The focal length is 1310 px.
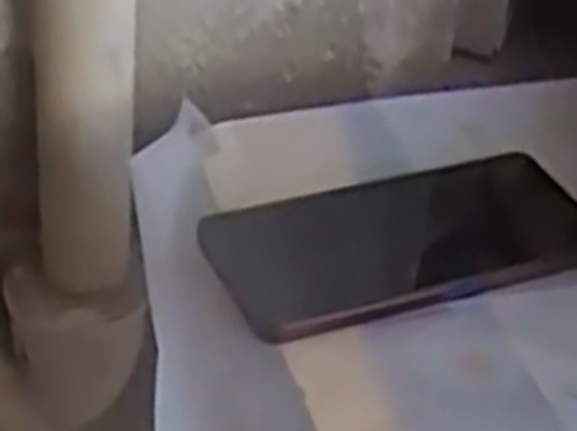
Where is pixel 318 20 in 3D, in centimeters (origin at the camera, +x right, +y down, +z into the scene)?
(1.6, -10.4, 71.3)

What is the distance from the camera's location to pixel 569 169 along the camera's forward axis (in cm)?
60.9

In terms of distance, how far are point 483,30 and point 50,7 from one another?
0.267 m

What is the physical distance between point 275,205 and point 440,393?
127 mm

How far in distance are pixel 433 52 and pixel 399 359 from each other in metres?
0.295

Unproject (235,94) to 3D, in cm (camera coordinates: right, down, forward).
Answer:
(-2.9, -6.6, 73.3)

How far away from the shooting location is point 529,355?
50.0 cm

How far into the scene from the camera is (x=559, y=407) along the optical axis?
48.0 centimetres

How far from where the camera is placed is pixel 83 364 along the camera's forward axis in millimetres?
735

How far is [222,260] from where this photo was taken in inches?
20.92

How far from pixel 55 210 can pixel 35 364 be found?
88mm

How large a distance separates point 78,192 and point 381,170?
0.187m

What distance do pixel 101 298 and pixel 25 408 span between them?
0.275 ft

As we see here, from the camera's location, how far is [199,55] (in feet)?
2.330

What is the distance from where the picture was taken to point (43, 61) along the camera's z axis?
2.183 ft

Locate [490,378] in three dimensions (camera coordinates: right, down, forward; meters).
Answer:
(0.076, 0.061, 0.483)

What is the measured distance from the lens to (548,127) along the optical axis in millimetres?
638

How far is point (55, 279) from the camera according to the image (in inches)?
28.94
